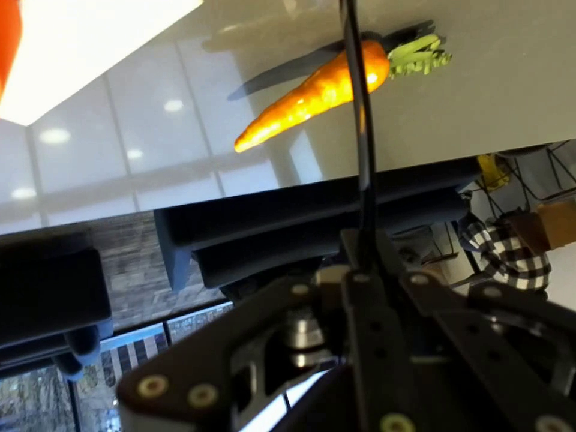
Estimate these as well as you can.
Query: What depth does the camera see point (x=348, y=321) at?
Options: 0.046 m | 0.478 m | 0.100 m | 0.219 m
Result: 0.100 m
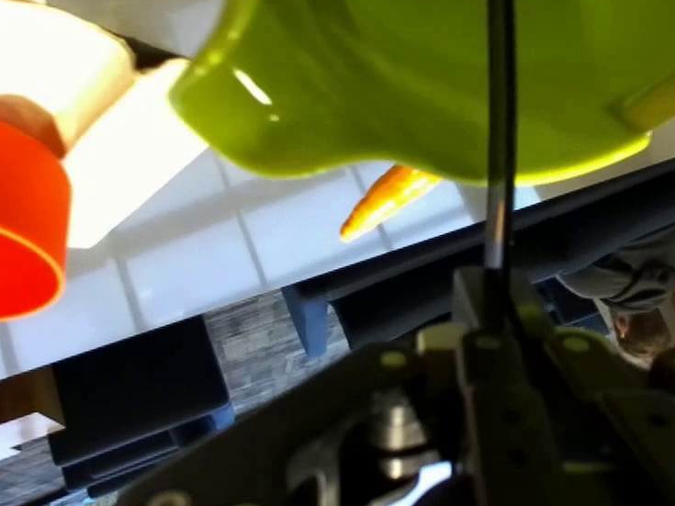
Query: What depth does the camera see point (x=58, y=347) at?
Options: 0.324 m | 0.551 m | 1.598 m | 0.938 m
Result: 0.551 m
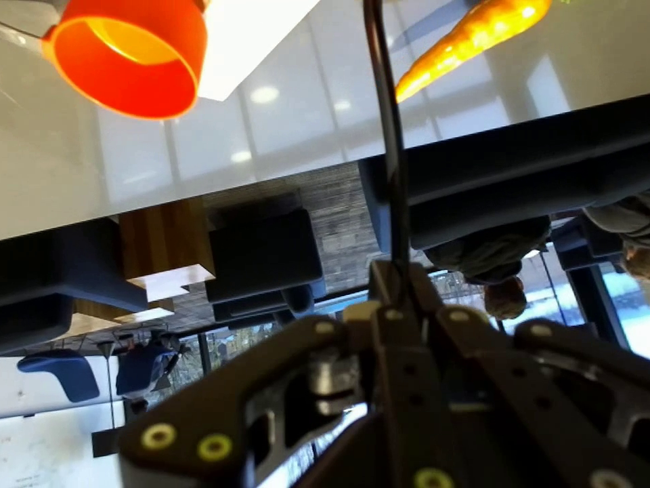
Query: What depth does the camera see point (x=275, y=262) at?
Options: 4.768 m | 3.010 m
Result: 3.010 m
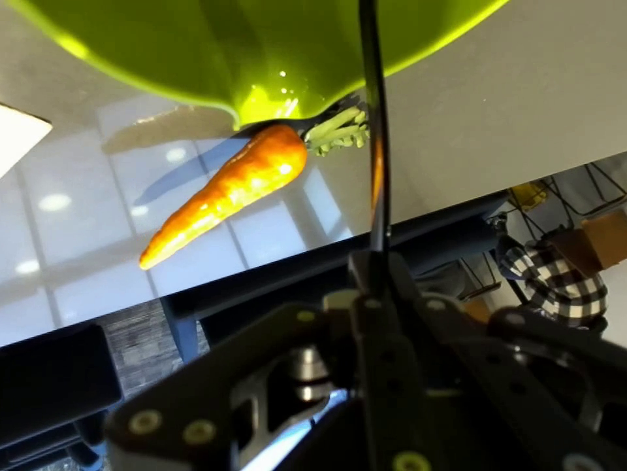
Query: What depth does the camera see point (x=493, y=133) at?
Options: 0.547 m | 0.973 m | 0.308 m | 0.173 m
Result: 0.547 m
